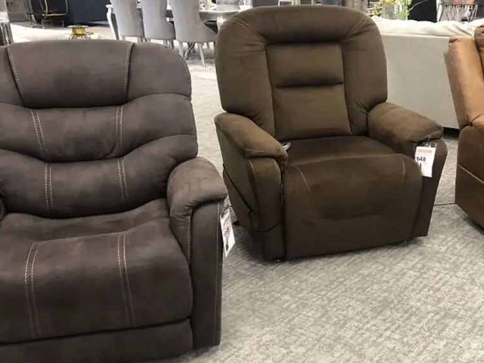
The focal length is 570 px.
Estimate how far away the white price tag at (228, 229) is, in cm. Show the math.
Edges: (224, 201), (229, 252)
True size ≈ 17.7 cm
Apparent size = √((229 − 224)² + (252 − 201)²) = 51 px
Distance = focal length × true size ÷ apparent size = 570 × 17.7 ÷ 51 = 197.8 cm
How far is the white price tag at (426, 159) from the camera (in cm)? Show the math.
Edges: (427, 144), (423, 176)
True size ≈ 15.1 cm
Apparent size = √((427 − 423)² + (176 − 144)²) = 32 px
Distance = focal length × true size ÷ apparent size = 570 × 15.1 ÷ 32 = 269.0 cm
